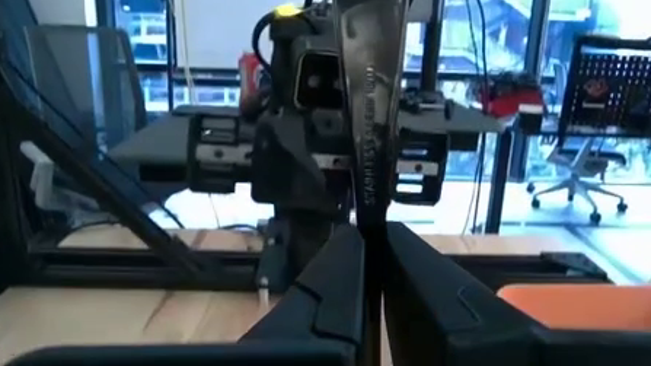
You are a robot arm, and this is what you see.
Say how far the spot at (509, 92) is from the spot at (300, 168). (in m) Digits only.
2.34

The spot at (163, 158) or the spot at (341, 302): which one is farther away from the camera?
spot at (163, 158)

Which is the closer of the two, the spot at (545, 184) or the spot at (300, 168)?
spot at (300, 168)

